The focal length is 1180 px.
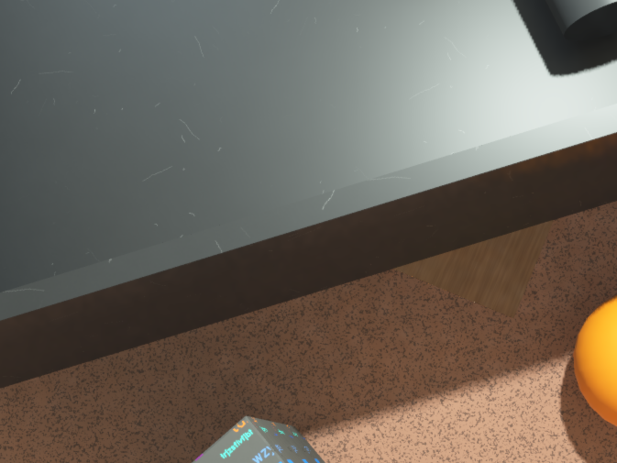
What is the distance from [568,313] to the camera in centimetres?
62.8

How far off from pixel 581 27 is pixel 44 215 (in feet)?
1.015

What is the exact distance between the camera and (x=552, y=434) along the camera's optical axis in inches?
24.31

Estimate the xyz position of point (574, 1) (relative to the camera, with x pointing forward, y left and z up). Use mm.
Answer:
(600, -135, 117)

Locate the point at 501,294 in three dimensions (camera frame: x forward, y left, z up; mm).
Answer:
(632, -103, -34)

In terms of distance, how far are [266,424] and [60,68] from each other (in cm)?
27.6

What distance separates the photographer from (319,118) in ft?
2.160

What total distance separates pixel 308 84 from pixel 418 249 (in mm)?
121

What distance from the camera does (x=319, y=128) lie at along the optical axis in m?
0.657

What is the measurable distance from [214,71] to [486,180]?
23.1cm

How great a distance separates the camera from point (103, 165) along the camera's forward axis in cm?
66.6

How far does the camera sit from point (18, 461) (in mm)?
642

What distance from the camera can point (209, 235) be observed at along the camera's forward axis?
0.480 m

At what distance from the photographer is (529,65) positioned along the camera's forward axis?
652mm

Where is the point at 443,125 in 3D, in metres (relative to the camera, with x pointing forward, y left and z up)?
(0.651, -0.074, 0.059)

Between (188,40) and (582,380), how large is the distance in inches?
11.35

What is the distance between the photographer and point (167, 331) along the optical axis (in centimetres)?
62.7
